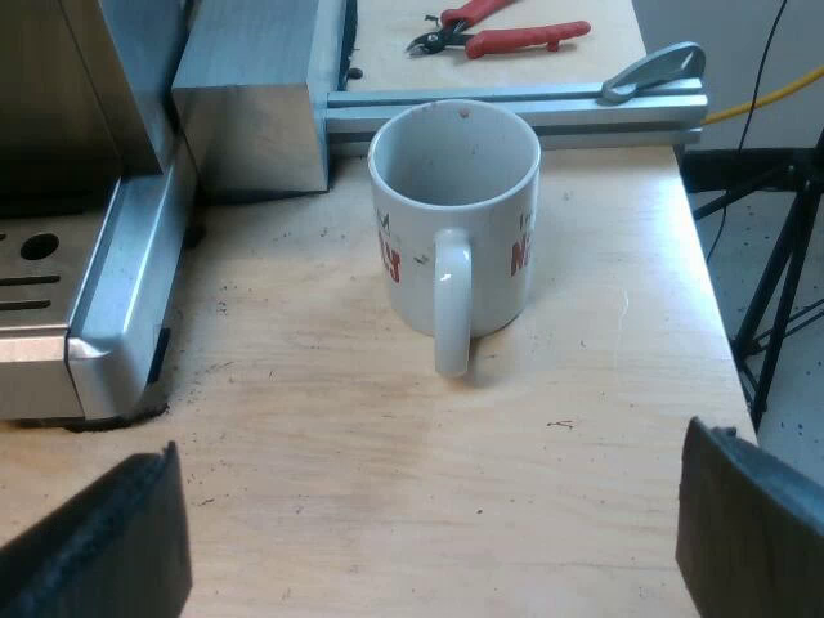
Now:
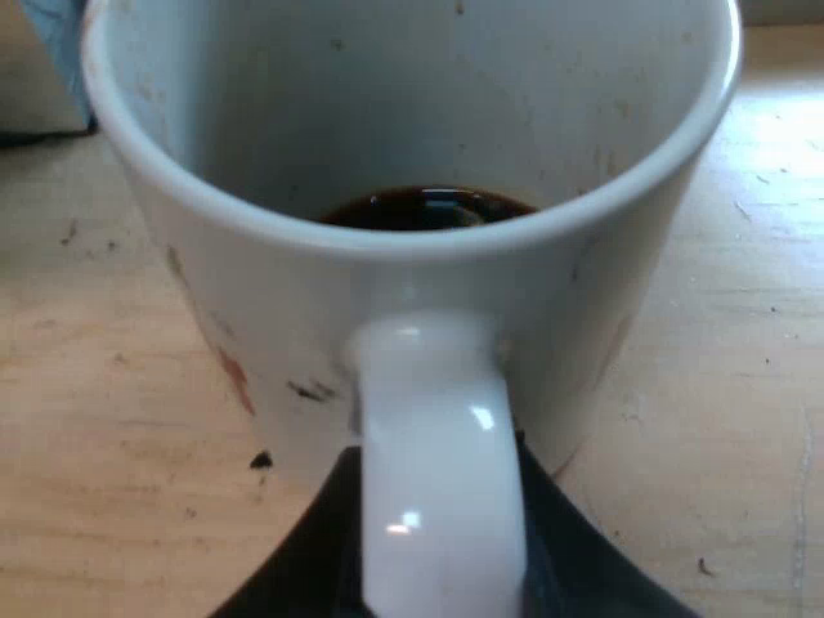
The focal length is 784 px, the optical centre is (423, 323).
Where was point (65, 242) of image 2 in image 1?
[322, 235]
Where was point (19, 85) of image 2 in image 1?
[304, 169]
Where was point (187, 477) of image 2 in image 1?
[385, 317]
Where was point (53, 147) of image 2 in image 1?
[310, 197]
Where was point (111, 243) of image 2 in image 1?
[342, 235]
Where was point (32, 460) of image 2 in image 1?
[323, 312]
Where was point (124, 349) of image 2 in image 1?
[354, 275]
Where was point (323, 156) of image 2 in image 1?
[440, 196]
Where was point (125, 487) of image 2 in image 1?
[361, 320]
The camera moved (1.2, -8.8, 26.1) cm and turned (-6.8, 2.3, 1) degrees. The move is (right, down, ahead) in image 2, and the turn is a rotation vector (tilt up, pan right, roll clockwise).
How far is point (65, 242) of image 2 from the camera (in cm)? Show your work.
Match in image 1: (322, 235)
Lens distortion: small
Corrected for the turn = (322, 235) rotated by (6.8, -2.3, -1) degrees = (285, 140)
Parallax in x = 285 − 65 = 220 px
Pixels from centre = 285 − 423 = -138 px
Depth = (focal length × move right − pixels from centre × move ahead) / parallax = (784 × 1.2 − (-138) × 26.1) / 220 = (940.8 − (-3601.8)) / 220 = 4542.6 / 220 = 20.6 cm
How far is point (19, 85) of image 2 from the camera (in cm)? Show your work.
Match in image 1: (304, 169)
Lens distortion: small
Corrected for the turn = (304, 169) rotated by (6.8, -2.3, -1) degrees = (264, 71)
Parallax in x = 264 − 19 = 245 px
Pixels from centre = 264 − 423 = -159 px
Depth = (focal length × move right − pixels from centre × move ahead) / parallax = (784 × 1.2 − (-159) × 26.1) / 245 = (940.8 − (-4149.9)) / 245 = 5090.7 / 245 = 20.8 cm
